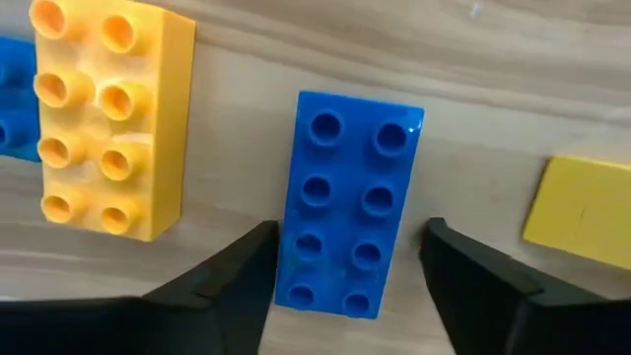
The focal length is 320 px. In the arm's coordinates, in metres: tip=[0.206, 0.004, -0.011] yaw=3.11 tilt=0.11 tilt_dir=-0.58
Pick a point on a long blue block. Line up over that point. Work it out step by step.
Long blue block: at (347, 203)
Going straight down, the gripper lands at: (352, 233)
Offset right in the picture ~ -0.002 m
Offset up in the picture ~ 0.018 m
Picture right, in the arm's axes = (cos(yaw), sin(yaw)) = (cos(3.11), sin(3.11)) = (-1.000, 0.032)
Picture up, in the arm's axes = (-sin(yaw), cos(yaw)) = (-0.032, -1.000)
Move = offset right * picture right + offset up * picture up = -0.002 * (-1.000, 0.032) + 0.018 * (-0.032, -1.000) = (0.001, -0.018) m
New position = tip + move = (0.206, 0.004) + (0.001, -0.018) = (0.207, -0.014) m
Length of the move = sqrt(0.001**2 + (-0.018)**2) = 0.018 m
Lined up before moving (within 0.02 m)? 0.018 < 0.02, so yes
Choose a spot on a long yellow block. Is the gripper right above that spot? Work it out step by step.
Long yellow block: at (107, 118)
Going straight down, the gripper lands at: (352, 233)
Offset right in the picture ~ -0.064 m
Offset up in the picture ~ 0.040 m
Picture right, in the arm's axes = (cos(yaw), sin(yaw)) = (cos(3.11), sin(3.11)) = (-1.000, 0.032)
Picture up, in the arm's axes = (-sin(yaw), cos(yaw)) = (-0.032, -1.000)
Move = offset right * picture right + offset up * picture up = -0.064 * (-1.000, 0.032) + 0.040 * (-0.032, -1.000) = (0.063, -0.042) m
New position = tip + move = (0.206, 0.004) + (0.063, -0.042) = (0.269, -0.038) m
Length of the move = sqrt(0.063**2 + (-0.042)**2) = 0.076 m
Lined up (within 0.02 m)? 0.076 >= 0.02, so no
